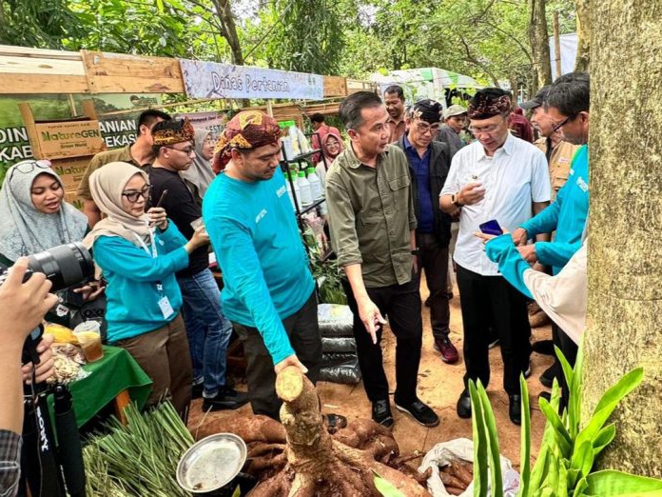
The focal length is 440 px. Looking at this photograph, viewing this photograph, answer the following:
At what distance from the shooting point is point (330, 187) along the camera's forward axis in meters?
2.47

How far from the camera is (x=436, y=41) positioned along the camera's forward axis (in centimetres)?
1391

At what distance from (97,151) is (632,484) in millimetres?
4116

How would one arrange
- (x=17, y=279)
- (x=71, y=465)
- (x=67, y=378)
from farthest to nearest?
(x=67, y=378)
(x=71, y=465)
(x=17, y=279)

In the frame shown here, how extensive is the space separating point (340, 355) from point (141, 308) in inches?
63.0

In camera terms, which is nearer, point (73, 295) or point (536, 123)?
point (73, 295)

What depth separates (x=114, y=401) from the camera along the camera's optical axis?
8.05 feet

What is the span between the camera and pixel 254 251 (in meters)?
1.99

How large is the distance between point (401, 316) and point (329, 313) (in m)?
0.99

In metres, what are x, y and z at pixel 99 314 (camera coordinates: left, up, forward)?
(1.56, -0.45, 3.00)

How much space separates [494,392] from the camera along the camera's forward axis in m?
3.12

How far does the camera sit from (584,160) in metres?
2.10

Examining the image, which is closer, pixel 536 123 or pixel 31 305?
pixel 31 305

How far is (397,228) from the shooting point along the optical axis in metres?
2.62

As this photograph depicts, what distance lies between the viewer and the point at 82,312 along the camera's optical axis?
2.96 meters

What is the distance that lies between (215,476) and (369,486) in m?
0.62

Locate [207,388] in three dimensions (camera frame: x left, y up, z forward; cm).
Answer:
(95, -108, 342)

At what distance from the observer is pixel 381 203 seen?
2.56 m

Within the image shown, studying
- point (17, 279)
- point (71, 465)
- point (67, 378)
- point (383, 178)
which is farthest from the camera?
point (383, 178)

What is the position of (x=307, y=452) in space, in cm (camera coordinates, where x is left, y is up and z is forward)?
(9, -80, 175)

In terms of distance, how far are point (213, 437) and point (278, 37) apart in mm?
10311

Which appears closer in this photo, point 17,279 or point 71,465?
point 17,279

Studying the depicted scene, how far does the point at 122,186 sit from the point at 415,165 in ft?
7.07
